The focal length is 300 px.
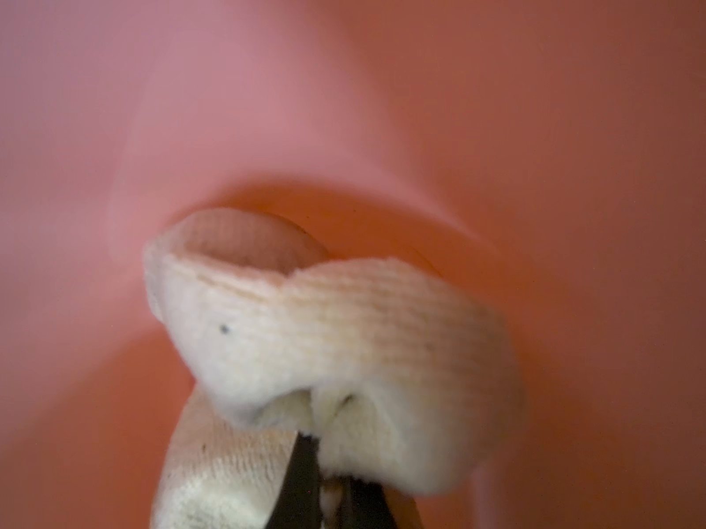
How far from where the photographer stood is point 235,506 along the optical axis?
0.09 metres

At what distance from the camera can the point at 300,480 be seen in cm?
6.2

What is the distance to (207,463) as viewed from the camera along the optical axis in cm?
9.0

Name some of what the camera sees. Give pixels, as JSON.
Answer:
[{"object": "cloth", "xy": [337, 338]}]

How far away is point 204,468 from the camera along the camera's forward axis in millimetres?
90

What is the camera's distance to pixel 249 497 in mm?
87

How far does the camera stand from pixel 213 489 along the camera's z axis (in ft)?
0.29
